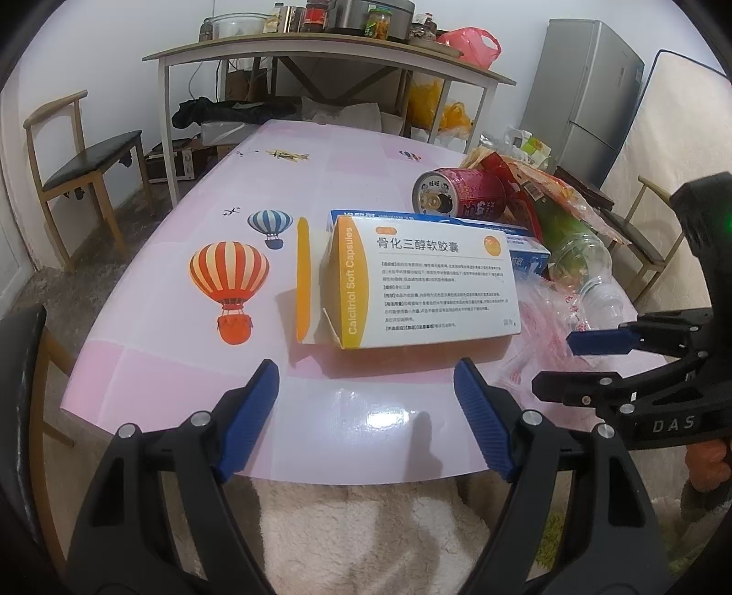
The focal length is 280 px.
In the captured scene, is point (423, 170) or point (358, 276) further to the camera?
point (423, 170)

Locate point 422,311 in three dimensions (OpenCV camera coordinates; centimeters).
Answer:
(2.9, 1.0, 14.7)

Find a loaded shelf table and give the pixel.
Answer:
[320, 51]

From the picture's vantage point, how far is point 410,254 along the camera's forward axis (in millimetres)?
151

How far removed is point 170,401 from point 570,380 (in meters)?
0.21

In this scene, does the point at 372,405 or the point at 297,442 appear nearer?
the point at 297,442

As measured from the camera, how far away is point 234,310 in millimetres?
161

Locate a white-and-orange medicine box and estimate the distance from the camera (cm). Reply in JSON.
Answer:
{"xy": [425, 283], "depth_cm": 15.1}

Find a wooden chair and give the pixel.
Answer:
(87, 155)

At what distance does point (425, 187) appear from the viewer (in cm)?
25.7

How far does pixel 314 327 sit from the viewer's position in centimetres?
14.2

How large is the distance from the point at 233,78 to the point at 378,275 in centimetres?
164.2

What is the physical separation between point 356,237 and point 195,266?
0.413 ft

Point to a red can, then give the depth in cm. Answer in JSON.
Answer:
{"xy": [462, 192], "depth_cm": 23.1}

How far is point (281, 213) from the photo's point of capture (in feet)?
0.83

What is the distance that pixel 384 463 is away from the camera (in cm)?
11.6

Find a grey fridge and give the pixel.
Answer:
(585, 87)

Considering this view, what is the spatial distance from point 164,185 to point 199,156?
25.8 centimetres

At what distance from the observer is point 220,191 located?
0.875 ft

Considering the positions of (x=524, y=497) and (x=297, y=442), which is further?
(x=297, y=442)

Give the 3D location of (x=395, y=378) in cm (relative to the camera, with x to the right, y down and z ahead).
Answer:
(1.6, 4.8, 15.2)

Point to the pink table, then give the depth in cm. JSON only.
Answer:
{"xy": [174, 366], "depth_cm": 12.5}

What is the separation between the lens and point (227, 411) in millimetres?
76
